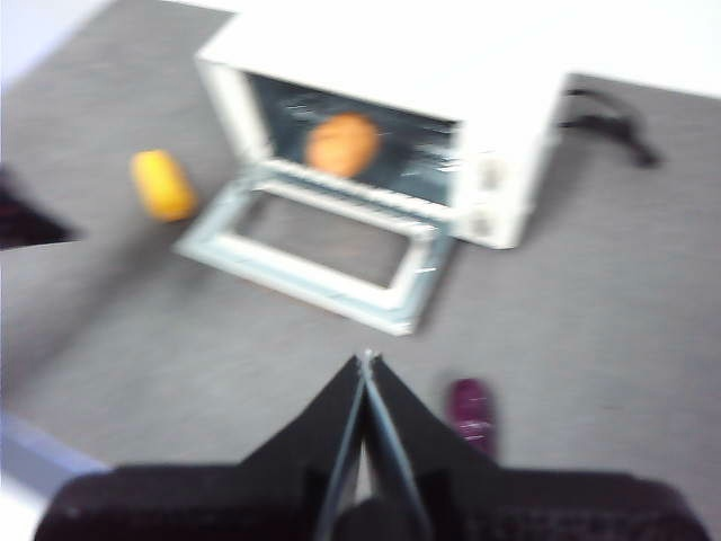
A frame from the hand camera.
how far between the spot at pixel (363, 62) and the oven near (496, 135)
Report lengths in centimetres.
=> 16.1 cm.
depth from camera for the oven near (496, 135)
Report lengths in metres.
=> 0.470 m.
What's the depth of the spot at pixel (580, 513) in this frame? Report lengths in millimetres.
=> 53 mm.
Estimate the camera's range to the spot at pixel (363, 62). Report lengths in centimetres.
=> 52.3 cm.
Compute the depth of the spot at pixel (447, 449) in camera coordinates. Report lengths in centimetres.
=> 8.5 cm.
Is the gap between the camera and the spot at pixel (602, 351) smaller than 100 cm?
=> Yes.
